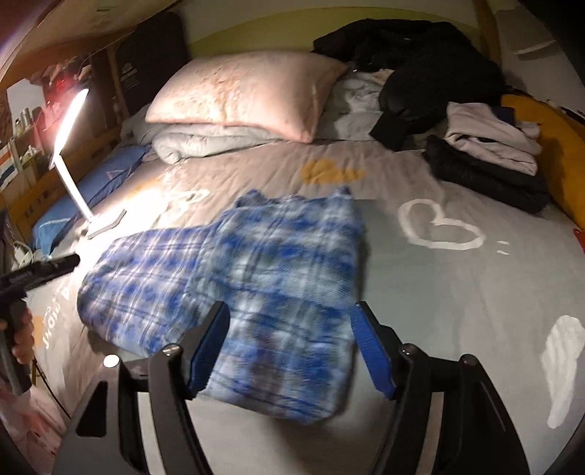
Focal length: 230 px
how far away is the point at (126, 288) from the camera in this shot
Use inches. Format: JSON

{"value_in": 9.2}

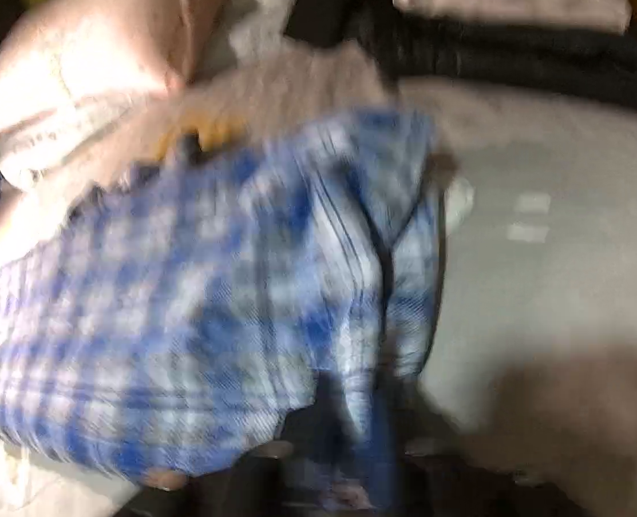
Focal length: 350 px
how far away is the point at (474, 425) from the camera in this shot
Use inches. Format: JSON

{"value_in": 4.2}

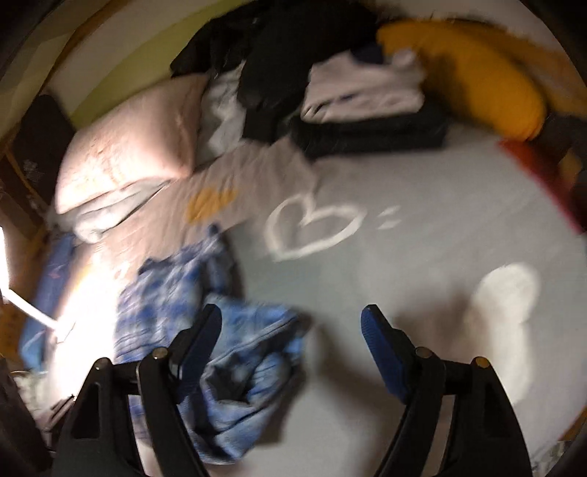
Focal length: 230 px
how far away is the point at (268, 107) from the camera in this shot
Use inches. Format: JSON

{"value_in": 17.4}

